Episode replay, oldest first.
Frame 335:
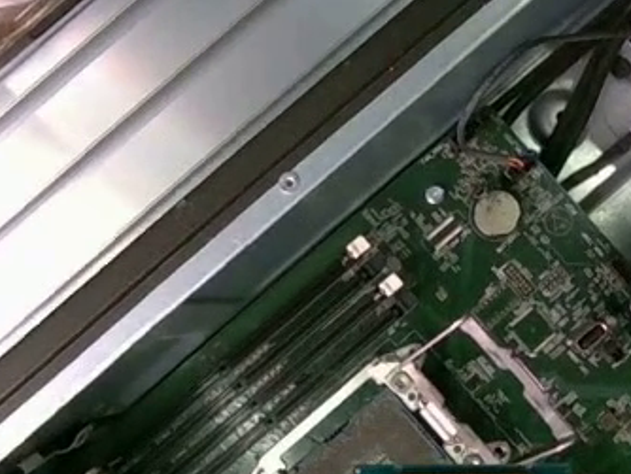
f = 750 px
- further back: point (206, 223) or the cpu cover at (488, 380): cpu cover at (488, 380)
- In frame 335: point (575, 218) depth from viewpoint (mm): 315
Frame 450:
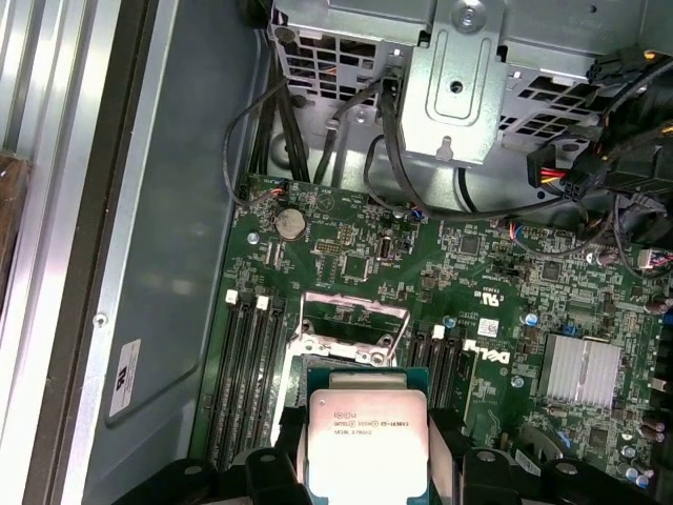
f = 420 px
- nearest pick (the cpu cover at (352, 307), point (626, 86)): point (626, 86)
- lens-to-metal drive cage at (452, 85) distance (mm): 205
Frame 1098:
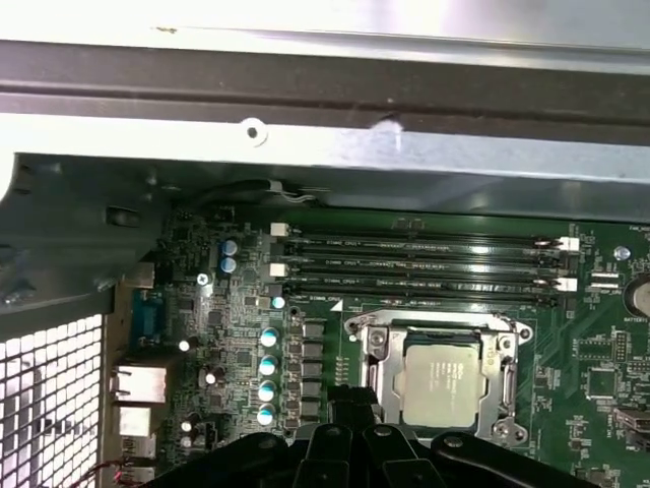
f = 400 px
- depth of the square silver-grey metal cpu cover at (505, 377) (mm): 213
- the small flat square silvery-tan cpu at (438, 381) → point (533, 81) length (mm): 174
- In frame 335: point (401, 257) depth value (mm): 324
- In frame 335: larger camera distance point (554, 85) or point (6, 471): point (554, 85)
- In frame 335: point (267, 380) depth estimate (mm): 325
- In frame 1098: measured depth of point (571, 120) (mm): 69
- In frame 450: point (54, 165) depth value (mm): 311
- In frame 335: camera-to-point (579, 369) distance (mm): 310
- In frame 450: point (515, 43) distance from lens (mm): 206
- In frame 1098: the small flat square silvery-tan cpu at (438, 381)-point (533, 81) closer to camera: point (533, 81)
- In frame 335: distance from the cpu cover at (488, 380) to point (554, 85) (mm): 138
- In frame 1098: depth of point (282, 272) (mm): 198
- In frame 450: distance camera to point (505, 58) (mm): 208
